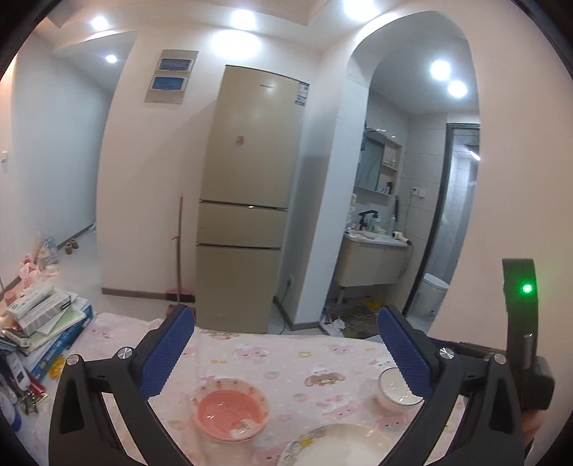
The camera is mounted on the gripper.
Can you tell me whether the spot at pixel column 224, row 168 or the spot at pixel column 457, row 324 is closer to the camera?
The spot at pixel column 457, row 324.
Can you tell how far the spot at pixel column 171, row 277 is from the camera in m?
1.62 m.
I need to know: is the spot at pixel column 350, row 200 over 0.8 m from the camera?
Yes.
